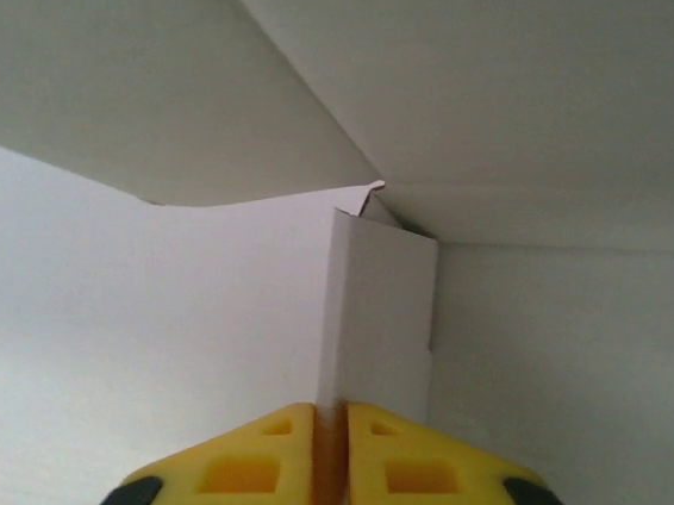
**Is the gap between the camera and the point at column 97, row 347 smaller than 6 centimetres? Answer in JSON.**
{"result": false}

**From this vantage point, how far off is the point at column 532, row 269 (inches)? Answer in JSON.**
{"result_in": 5}

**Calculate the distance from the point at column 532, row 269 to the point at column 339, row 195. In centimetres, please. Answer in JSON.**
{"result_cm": 5}

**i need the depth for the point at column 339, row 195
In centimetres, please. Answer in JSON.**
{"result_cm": 13}

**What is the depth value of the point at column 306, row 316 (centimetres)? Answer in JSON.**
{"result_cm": 13}

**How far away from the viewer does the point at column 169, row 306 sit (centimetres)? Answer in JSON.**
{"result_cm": 14}

